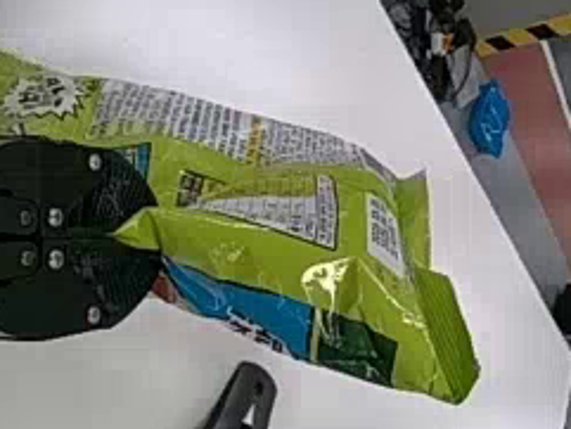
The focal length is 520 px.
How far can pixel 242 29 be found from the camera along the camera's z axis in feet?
1.345

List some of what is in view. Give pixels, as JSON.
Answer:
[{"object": "green bag", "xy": [283, 231]}]

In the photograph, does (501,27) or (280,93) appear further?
(501,27)

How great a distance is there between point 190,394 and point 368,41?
382 millimetres

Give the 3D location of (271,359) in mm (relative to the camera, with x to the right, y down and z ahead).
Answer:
(-11, 120, 424)

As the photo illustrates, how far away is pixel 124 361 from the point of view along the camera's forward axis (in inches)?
13.08

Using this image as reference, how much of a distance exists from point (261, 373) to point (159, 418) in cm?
8.5

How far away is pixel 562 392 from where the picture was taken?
0.948 m

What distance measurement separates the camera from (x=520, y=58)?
109.38 inches

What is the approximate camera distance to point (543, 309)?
0.888m

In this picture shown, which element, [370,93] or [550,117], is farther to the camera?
[550,117]

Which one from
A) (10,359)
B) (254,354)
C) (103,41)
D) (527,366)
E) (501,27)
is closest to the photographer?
(10,359)

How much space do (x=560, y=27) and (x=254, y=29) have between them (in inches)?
82.21

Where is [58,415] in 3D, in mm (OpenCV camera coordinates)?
(-131, 117, 301)

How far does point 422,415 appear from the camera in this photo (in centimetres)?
58.7

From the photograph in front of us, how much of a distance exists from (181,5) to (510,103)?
2.676 meters

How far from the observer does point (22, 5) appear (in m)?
0.291

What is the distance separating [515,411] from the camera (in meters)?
0.780
